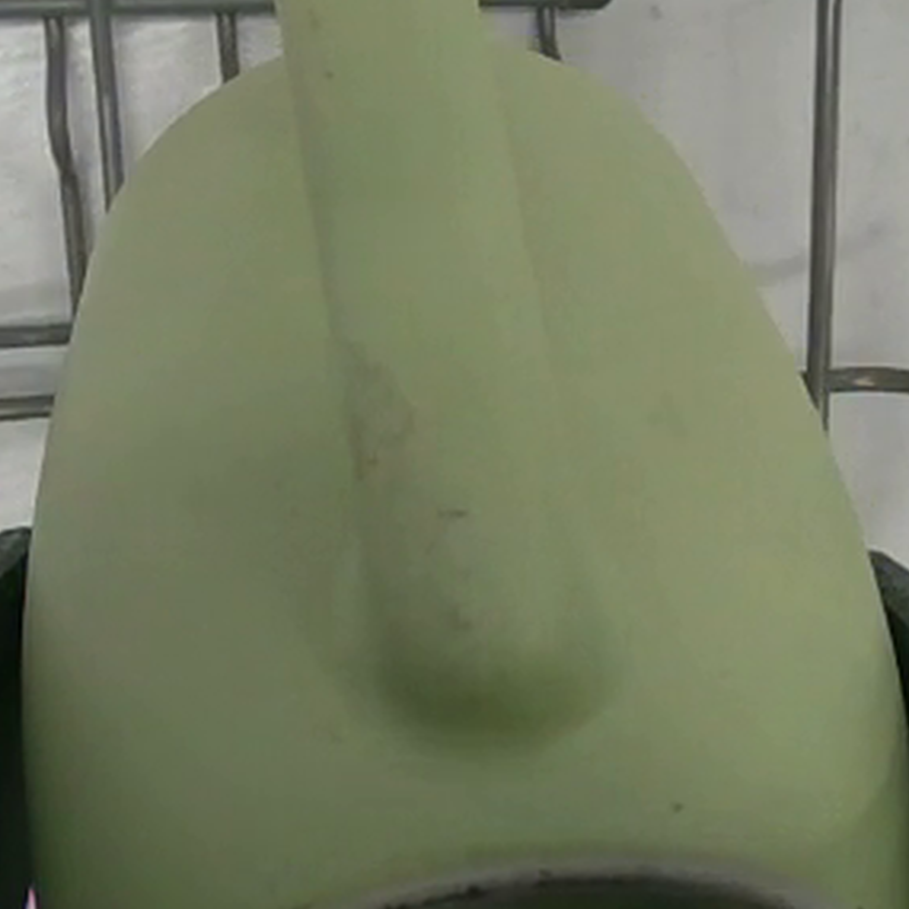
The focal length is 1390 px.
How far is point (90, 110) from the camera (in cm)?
24.4
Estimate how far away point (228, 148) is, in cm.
13.2
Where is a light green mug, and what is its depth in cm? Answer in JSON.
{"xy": [470, 566], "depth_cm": 8.1}
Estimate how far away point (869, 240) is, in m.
0.284
